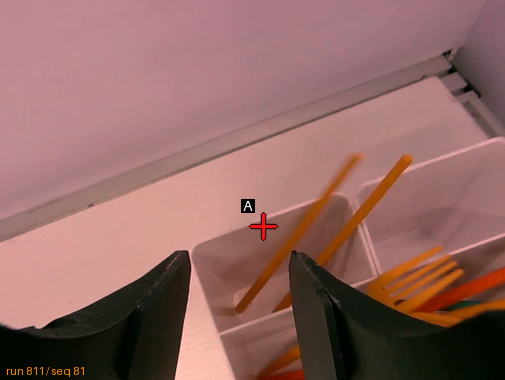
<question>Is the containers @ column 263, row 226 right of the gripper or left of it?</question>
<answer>right</answer>
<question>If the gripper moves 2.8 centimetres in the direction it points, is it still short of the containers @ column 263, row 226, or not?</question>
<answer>yes</answer>
